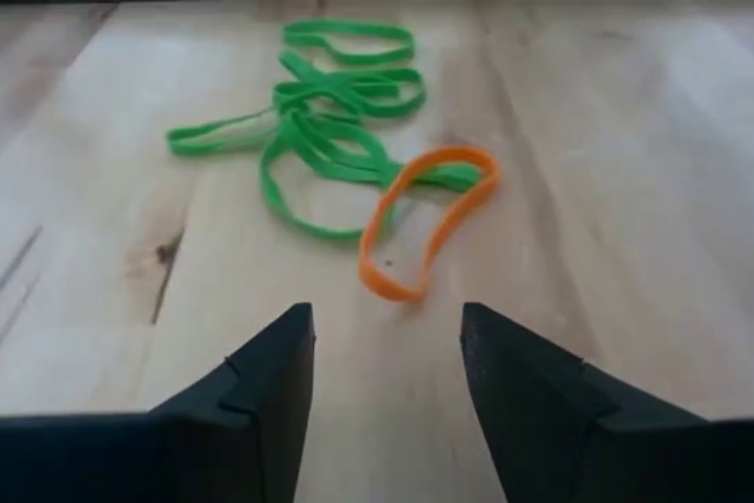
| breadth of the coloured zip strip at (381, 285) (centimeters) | 3 |
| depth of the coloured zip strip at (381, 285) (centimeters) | 13 |
